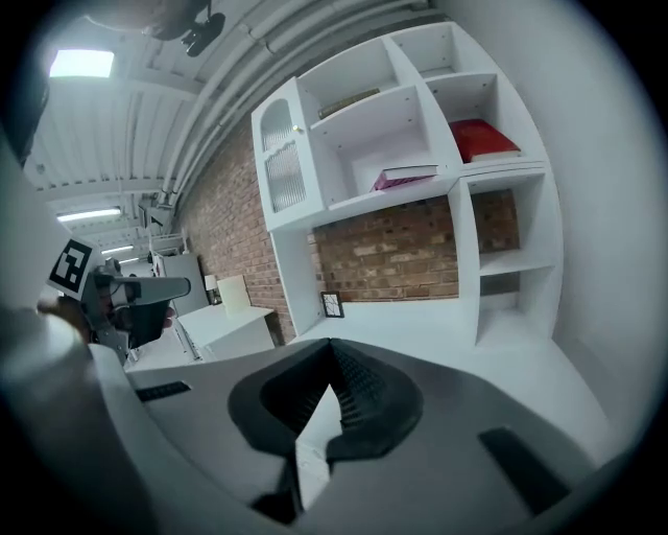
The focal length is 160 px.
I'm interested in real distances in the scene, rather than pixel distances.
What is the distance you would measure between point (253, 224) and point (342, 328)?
103.9 centimetres

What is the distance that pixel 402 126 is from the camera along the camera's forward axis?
1.653ft

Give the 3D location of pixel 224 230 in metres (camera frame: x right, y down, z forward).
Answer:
(-1.095, -0.331, 1.446)

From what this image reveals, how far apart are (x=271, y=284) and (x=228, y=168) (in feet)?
4.020

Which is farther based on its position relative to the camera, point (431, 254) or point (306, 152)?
point (431, 254)

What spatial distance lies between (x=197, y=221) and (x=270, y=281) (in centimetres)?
175.1

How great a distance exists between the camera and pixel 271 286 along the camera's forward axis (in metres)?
1.216

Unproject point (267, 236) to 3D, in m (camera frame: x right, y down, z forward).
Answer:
(-0.471, -0.192, 1.126)

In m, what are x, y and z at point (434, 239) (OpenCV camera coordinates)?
(0.456, -0.100, 0.621)

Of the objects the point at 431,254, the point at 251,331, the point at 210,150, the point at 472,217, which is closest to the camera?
the point at 472,217

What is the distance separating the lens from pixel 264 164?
588 mm

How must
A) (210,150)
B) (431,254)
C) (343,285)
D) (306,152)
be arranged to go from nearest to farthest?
(306,152)
(431,254)
(343,285)
(210,150)

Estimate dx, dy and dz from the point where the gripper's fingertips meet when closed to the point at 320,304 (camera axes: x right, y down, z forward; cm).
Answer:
(-5.0, 18.5, 77.1)

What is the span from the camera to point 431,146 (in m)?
0.438

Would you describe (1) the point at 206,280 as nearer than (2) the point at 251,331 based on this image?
No

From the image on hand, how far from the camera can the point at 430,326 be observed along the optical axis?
0.542 metres

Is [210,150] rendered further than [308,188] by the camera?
Yes

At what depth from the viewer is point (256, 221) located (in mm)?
1163

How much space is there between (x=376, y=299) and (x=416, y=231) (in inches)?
15.63

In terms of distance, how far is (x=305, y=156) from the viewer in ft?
1.590

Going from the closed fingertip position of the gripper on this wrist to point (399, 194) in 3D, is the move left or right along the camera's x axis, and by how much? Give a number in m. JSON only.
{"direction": "right", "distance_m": 0.223}

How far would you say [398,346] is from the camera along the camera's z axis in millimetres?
496

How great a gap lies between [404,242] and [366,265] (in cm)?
21.9

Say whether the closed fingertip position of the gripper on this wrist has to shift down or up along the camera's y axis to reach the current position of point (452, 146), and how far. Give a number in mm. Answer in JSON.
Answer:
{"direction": "up", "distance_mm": 352}

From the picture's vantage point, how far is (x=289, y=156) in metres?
0.527

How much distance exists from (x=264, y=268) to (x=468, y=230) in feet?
4.131

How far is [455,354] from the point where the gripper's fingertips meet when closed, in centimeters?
51.4
